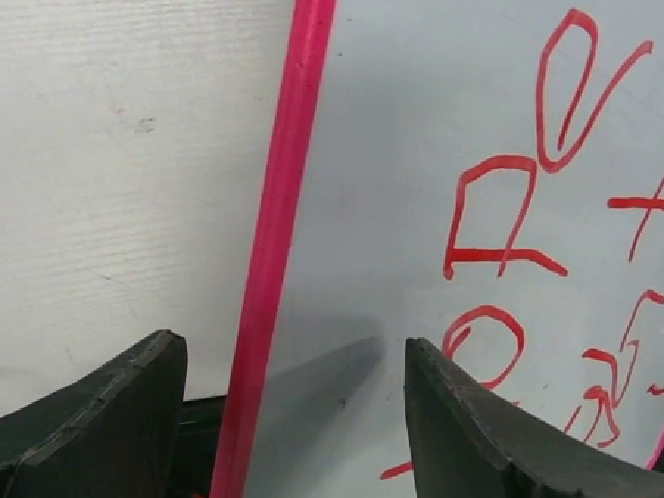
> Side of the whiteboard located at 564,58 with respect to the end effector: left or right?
Should be right.
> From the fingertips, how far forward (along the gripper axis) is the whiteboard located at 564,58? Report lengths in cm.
6.6 centimeters forward.
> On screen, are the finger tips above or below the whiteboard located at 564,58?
In the photo, the finger tips are below the whiteboard located at 564,58.
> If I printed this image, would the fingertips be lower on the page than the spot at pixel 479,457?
No.
